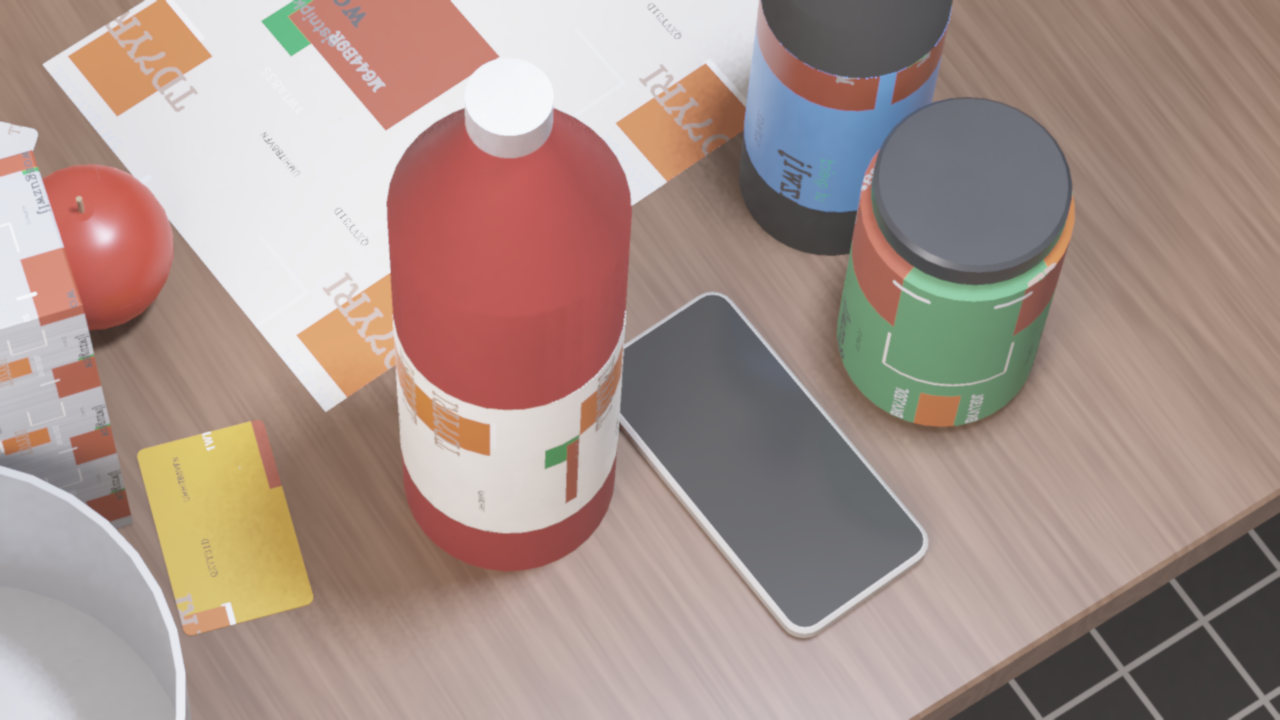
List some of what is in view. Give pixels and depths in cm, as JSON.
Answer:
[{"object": "jar", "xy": [954, 261], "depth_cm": 140.3}]

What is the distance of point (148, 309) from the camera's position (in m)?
1.54

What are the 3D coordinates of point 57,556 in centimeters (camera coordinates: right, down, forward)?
(-22.9, 7.7, 143.4)

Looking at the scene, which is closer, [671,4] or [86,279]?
[86,279]

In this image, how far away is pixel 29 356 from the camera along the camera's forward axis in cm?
133.9

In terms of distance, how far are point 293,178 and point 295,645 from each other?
215mm

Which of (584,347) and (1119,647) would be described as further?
(1119,647)

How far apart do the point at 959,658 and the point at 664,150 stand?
263mm

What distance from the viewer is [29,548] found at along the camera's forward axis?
4.717 feet

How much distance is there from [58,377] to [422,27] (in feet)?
1.02

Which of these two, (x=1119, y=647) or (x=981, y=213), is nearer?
(x=981, y=213)

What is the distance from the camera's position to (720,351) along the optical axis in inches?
60.30

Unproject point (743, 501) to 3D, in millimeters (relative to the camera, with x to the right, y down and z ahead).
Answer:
(43, 58, 1502)

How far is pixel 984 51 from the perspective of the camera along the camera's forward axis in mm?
1610

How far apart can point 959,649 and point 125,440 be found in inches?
13.98

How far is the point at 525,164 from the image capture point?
4.090ft

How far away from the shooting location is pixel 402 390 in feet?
4.60

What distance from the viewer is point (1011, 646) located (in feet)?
4.88
